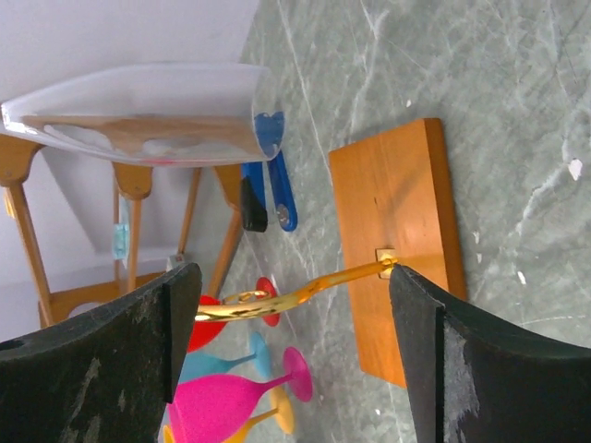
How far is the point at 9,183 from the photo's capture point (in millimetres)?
477

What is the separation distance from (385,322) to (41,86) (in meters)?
0.505

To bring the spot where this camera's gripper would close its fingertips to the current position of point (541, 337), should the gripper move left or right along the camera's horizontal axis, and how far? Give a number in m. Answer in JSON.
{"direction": "right", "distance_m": 0.049}

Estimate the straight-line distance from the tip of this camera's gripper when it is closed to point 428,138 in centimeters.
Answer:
17.7

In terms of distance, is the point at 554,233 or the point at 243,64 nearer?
the point at 554,233

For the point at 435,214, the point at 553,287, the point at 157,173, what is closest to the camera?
the point at 553,287

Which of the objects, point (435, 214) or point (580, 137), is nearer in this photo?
point (580, 137)

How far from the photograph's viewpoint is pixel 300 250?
1.622 ft

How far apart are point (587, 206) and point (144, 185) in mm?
481

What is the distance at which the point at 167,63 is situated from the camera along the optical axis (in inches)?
21.25

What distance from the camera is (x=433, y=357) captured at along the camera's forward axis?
9.6 centimetres

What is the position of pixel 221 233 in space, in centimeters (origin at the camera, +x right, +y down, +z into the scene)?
(-13.3, 2.2, 73.0)

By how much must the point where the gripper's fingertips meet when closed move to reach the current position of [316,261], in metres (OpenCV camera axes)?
(0.024, 0.029, 0.317)

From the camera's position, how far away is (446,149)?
0.941 feet

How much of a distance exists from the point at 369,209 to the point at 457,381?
0.265 m

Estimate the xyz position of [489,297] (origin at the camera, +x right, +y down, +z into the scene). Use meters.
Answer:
(0.136, 0.053, 0.274)

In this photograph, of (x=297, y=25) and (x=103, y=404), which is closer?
(x=103, y=404)

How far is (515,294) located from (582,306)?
0.131 ft

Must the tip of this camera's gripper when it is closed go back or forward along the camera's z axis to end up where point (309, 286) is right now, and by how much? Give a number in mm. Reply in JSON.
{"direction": "forward", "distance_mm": 127}

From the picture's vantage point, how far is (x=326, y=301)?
1.507 feet

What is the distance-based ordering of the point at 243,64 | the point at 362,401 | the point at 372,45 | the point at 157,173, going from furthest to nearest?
the point at 157,173
the point at 243,64
the point at 362,401
the point at 372,45

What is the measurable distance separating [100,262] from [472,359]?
3.313ft

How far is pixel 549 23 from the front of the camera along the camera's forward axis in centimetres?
21.5

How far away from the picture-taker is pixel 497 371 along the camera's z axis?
2.51 inches

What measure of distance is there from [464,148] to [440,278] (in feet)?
0.307

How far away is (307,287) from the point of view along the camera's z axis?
0.895 feet

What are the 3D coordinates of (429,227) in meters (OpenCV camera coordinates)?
(0.097, 0.004, 0.286)
